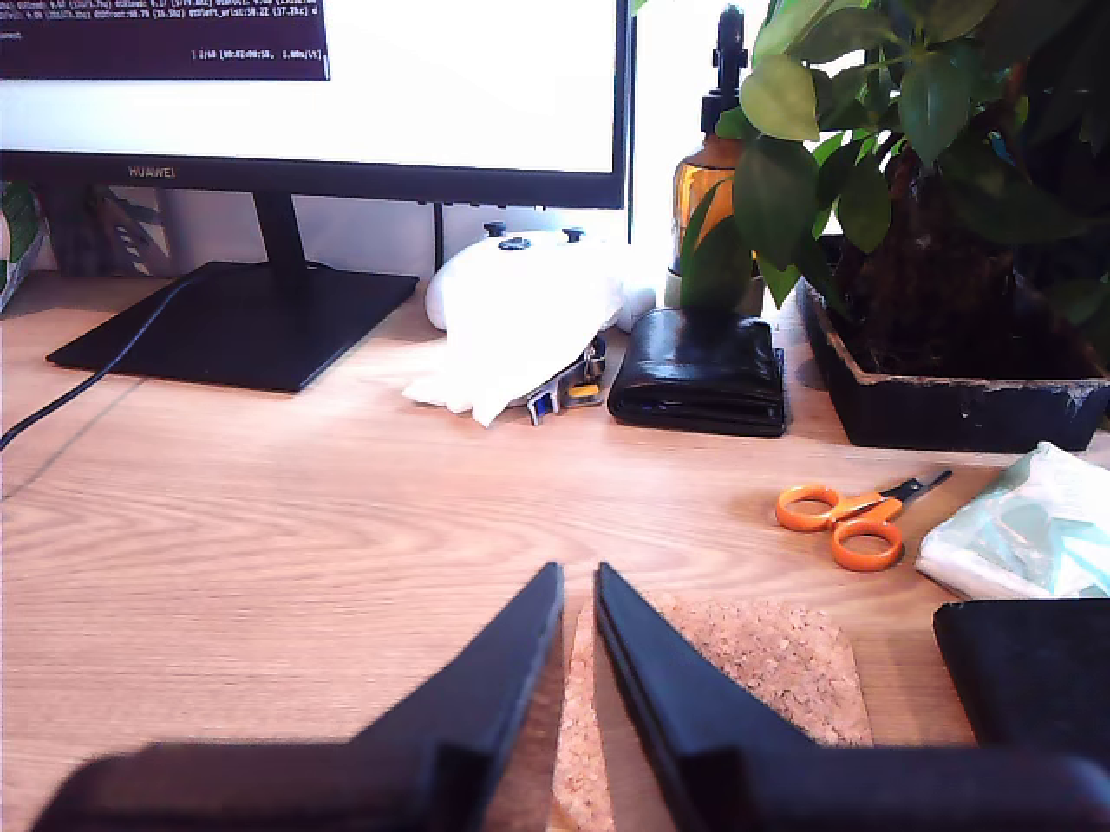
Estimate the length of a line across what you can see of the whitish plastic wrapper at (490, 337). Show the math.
Physical span ≈ 12.6 cm
Edge pixels: (410, 398), (582, 269)
Apparent span = √((582 − 410)² + (398 − 269)²) = 215 px
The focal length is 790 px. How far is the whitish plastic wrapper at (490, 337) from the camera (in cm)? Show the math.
Depth = focal length × physical span / apparent span = 790 × 12.6 / 215 = 46.3 cm
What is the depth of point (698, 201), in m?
0.471
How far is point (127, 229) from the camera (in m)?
0.636
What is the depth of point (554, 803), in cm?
23.7
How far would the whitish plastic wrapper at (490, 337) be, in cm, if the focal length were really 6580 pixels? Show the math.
Depth = focal length × physical span / apparent span = 6580 × 12.6 / 215 = 385.6 cm
